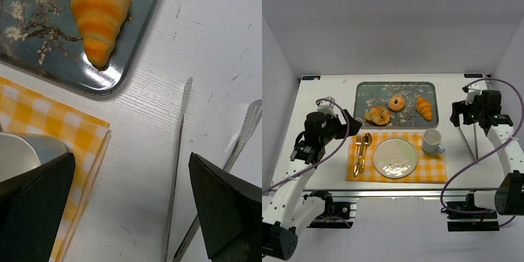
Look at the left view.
<question>Is the gripper more to the left than the croissant at (x=99, y=24) is?</question>
<answer>No.</answer>
